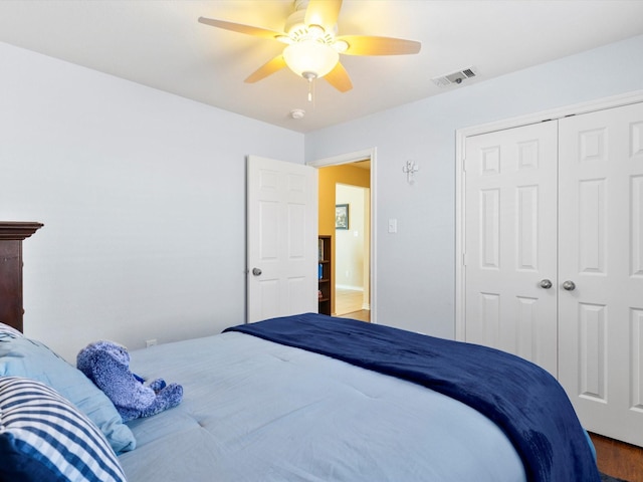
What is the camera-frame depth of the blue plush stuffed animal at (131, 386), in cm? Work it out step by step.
Edges: (81, 349), (170, 408)
Real span across the line of sight ≈ 31.3 cm
Span in the image = sqrt((170 - 81)^2 + (408 - 349)^2) = 107 px
Focal length ≈ 370 px
Depth = focal length * real span / span in the image = 370 * 31.3 / 107 = 108.2 cm
